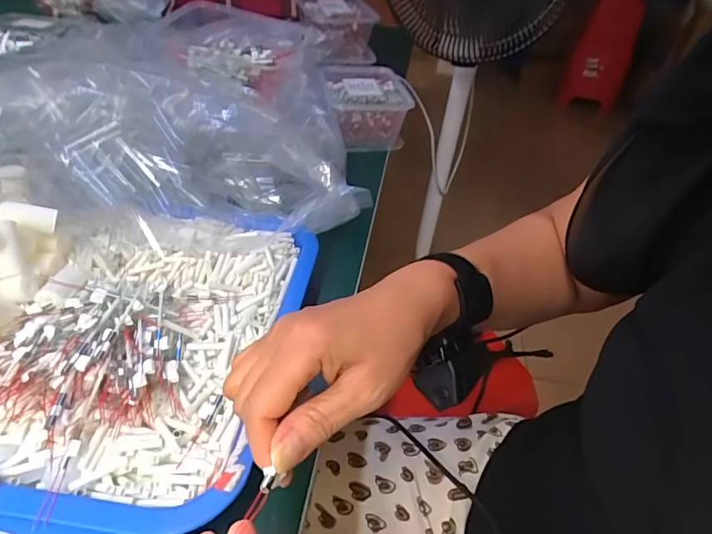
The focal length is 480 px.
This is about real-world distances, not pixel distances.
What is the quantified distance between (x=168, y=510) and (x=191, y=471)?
0.029m

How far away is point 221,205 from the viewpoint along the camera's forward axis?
45.4cm

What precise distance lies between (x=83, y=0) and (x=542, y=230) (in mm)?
913

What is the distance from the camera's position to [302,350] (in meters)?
0.238

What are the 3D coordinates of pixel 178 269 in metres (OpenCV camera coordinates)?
(-0.148, 0.002, 0.398)

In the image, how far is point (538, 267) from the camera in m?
0.370

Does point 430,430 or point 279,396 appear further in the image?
point 430,430

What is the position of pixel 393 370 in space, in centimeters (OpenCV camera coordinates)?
(2.0, 5.4, 25.1)

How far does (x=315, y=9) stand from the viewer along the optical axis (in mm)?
770

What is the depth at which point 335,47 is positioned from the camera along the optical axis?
28.81 inches

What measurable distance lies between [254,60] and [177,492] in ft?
1.393

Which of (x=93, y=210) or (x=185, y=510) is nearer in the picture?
(x=185, y=510)

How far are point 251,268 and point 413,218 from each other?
1.174 m

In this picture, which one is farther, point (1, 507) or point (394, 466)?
point (394, 466)

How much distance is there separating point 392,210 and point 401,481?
1087 millimetres

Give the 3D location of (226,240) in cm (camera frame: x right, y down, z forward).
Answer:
(-11.7, -2.4, 43.2)

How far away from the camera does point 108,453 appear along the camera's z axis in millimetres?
276

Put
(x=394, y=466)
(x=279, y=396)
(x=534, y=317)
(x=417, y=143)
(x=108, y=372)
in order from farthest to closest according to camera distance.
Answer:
(x=417, y=143)
(x=394, y=466)
(x=534, y=317)
(x=108, y=372)
(x=279, y=396)

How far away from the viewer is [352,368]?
0.819 ft

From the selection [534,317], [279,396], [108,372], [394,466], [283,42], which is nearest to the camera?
[279,396]

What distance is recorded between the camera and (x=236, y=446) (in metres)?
0.283

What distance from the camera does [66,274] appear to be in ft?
1.223

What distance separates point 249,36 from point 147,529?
0.562 m
